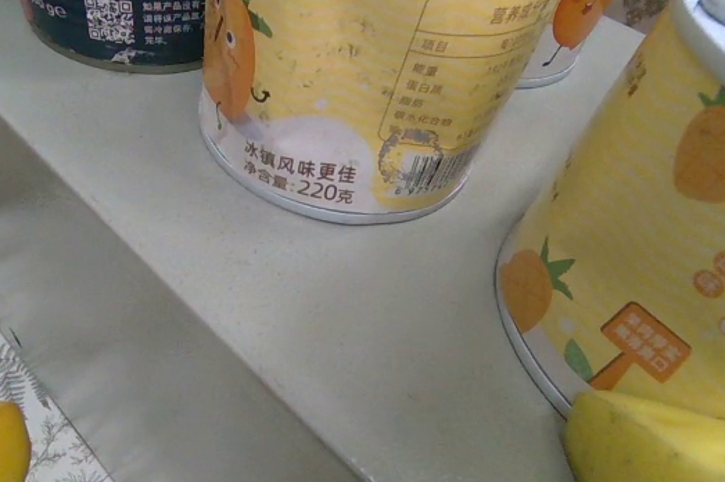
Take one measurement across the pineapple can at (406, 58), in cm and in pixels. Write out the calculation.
Physical size ~ 6.7 cm
Edges: (204, 58), (528, 58)
Size in the image = 528 - 204 = 324 px
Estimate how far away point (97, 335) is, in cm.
17.3
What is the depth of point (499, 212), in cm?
13.3
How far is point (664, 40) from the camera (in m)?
0.07
